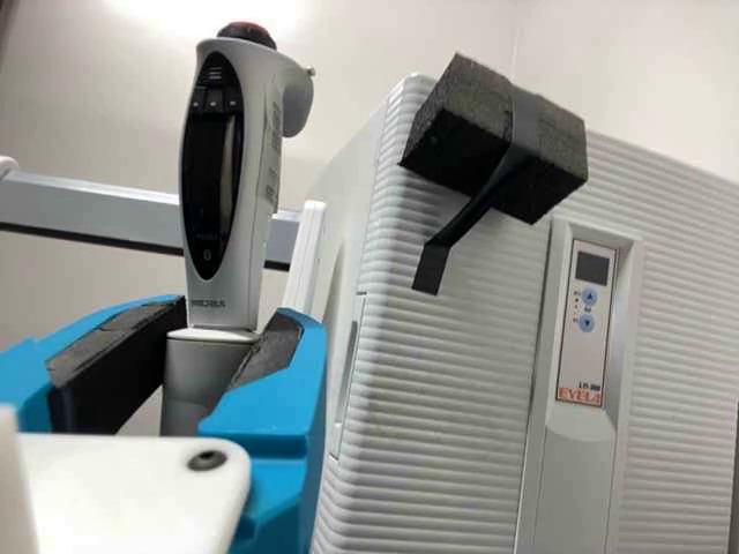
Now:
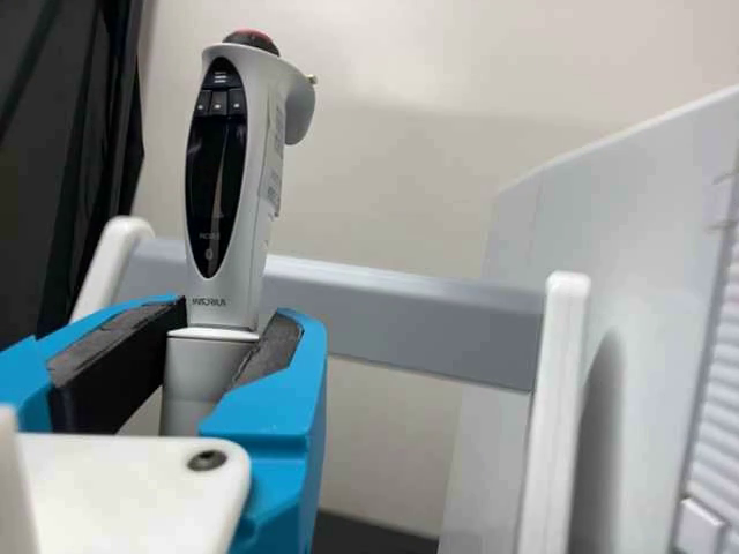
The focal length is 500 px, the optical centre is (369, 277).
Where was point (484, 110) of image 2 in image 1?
[314, 150]
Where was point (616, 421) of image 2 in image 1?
[338, 286]
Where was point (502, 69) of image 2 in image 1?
[328, 120]
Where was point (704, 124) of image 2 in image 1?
[376, 115]
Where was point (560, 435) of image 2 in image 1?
[301, 284]
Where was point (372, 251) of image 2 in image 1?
hidden
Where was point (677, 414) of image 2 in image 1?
[356, 261]
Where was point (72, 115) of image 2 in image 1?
out of view
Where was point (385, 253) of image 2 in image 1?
hidden
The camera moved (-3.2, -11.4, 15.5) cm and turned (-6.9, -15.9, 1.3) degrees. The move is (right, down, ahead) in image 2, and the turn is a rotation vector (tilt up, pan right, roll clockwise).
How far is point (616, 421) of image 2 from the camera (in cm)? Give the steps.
In image 1: (338, 286)
Lens distortion: small
With the camera's turn undone = (338, 286) rotated by (6.9, 15.9, -1.3) degrees = (478, 224)
Disparity in y = 224 - 421 = -197 px
Pixels from centre = 224 - 277 = -53 px
Depth = (focal length * move down - pixels from centre * move ahead) / disparity = (500 * (-11.4) - (-53) * 15.5) / (-197) = (-5700 - (-821.5)) / (-197) = -4878.5 / (-197) = 24.8 cm
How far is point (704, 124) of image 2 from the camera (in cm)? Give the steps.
In image 1: (376, 115)
Lens distortion: small
With the camera's turn undone = (376, 115) rotated by (6.9, 15.9, -1.3) degrees = (518, 34)
Disparity in x = 518 - 704 = -186 px
Pixels from centre = 518 - 369 = 149 px
Depth = (focal length * move right - pixels from centre * move ahead) / disparity = (500 * (-3.2) - 149 * 15.5) / (-186) = (-1600 - 2309.5) / (-186) = -3909.5 / (-186) = 21.0 cm
